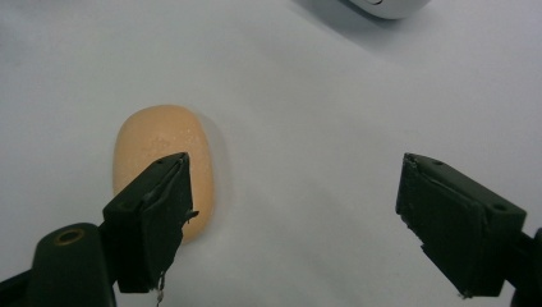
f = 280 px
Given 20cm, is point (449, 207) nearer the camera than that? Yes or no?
Yes.
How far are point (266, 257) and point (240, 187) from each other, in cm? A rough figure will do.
Best guess: 5cm.
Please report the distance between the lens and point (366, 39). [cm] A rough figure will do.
Approximately 24cm.
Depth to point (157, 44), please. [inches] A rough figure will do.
Around 9in.
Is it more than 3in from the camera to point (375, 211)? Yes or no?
Yes.
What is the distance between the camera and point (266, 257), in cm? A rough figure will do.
It's roughly 17cm from the lens.
